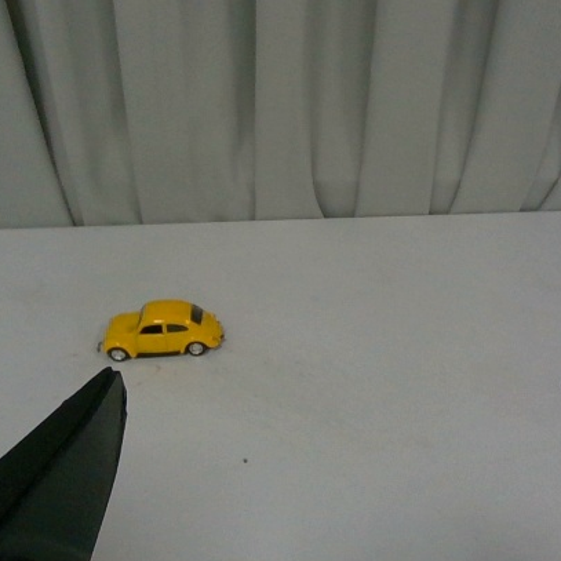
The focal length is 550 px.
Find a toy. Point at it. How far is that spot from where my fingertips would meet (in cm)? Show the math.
Where the fingertips would meet: pixel (320, 372), depth ~ 10.0 cm
Toy: pixel (168, 325), depth ~ 46.1 cm
Forward = object depth - fingertip depth = 46.1 - 10.0 = 36.1 cm
Right of the fingertips ~ -9.9 cm
Down from the fingertips ~ 4.2 cm
Total distance = sqrt(forward**2 + right**2 + down**2) = sqrt(36.1**2 + (-9.9)**2 + 4.2**2) = 37.7 cm
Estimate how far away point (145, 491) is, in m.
0.377
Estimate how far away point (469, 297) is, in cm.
57.5
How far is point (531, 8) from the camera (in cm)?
54.6
